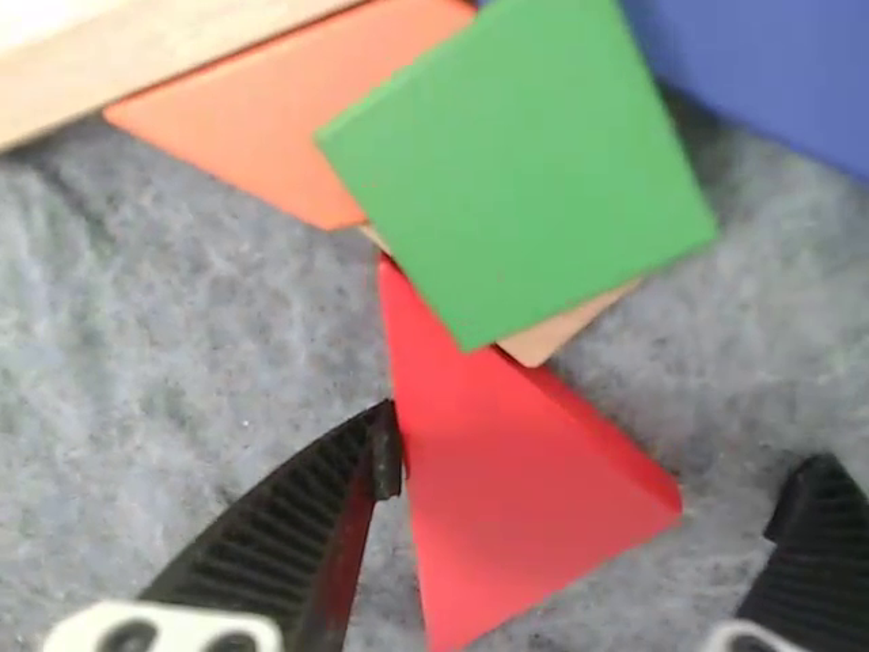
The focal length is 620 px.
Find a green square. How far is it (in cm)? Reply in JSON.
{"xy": [518, 169], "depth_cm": 7.5}
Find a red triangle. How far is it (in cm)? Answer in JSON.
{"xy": [530, 489], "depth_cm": 11.0}
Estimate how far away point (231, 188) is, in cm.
9.9
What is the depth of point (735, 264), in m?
0.092
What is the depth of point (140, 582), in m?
0.150
